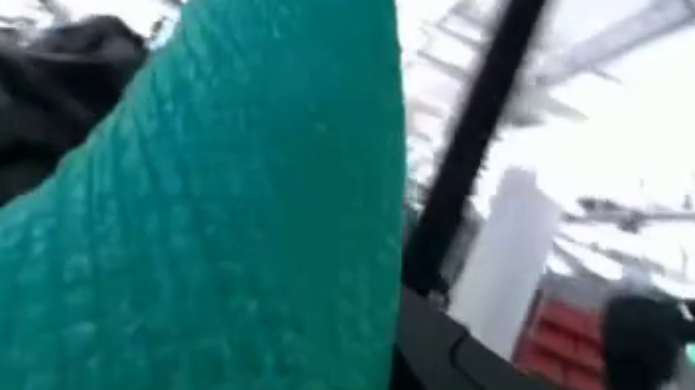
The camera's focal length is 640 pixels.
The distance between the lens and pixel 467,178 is 57.1 cm.
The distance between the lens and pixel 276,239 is 6.8 cm.
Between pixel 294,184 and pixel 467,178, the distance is 51.2 cm.
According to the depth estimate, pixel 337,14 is 8.1 cm from the camera.
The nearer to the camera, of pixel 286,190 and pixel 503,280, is pixel 286,190.
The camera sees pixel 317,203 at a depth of 7.2 cm.
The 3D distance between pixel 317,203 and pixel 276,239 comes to 0.7 cm.
